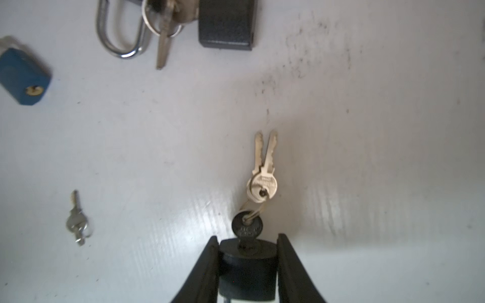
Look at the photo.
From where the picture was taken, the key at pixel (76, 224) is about 127 millimeters away.
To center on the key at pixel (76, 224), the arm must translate left.
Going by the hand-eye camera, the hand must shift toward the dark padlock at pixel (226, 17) up.
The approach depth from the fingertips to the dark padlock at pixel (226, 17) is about 43 millimeters.
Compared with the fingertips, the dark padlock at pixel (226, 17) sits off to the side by 10 millimeters left.
